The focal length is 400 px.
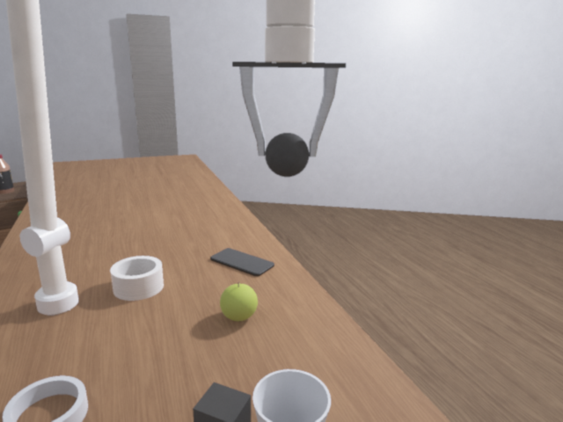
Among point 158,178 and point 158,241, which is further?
point 158,178

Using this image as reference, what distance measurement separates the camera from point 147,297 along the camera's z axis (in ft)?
2.593

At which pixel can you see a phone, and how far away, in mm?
(242,262), 927 mm

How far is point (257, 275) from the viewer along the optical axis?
880 millimetres

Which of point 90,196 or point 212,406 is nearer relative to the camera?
point 212,406

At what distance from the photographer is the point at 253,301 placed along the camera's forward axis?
71.1 cm

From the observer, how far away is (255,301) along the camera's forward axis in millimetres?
717

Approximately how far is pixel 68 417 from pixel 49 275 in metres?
0.303

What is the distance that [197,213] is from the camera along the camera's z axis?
1.254m

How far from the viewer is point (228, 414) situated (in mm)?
476

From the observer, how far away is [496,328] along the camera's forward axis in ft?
5.806

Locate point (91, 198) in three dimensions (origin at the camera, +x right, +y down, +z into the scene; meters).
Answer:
(-0.646, -0.044, 1.368)

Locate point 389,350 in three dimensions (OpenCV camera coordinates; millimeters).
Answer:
(428, 554, 1612)

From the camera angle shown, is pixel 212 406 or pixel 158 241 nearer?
pixel 212 406

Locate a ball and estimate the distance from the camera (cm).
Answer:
[287,155], 49.1 cm

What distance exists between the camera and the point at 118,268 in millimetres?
813

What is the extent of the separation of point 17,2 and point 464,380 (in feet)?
5.385

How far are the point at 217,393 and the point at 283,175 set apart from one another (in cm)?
28.7

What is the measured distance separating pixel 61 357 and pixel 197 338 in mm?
209
